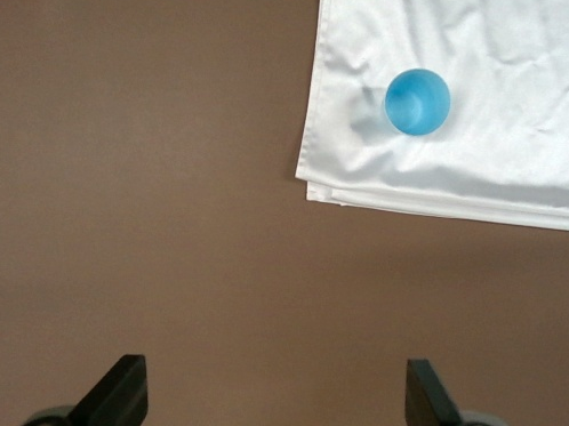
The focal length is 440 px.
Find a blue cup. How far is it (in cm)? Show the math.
Location: (417, 103)
Endpoints: (417, 69), (417, 135)
Span in pixels = 135 − 69 = 66 px
True span ≈ 7.4 cm
Distance from the camera = focal length × true span / span in pixels = 440 × 7.4 / 66 = 49.3 cm
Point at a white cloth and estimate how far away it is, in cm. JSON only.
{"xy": [530, 70], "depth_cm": 57.2}
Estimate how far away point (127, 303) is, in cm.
60.6
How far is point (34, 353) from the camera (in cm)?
61.3
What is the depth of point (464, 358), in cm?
61.5
